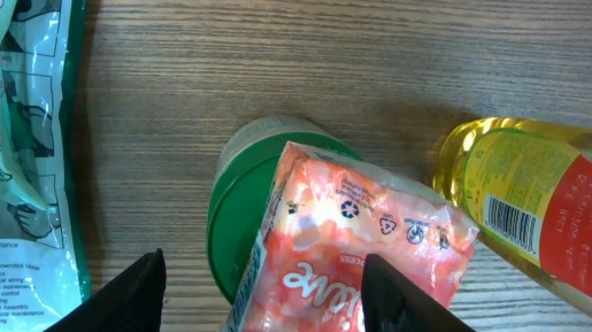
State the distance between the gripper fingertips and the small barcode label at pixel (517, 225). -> ~4.6in
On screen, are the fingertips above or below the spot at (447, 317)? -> above
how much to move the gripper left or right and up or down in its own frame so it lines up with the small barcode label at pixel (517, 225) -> right 4.0in and down 0.9in
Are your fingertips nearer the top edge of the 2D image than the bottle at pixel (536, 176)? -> no
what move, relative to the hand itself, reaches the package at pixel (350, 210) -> right 0.9in, up 0.6in and forward 0.2in
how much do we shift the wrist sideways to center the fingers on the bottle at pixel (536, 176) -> right 4.2in
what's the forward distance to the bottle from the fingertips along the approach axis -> ~2.1in
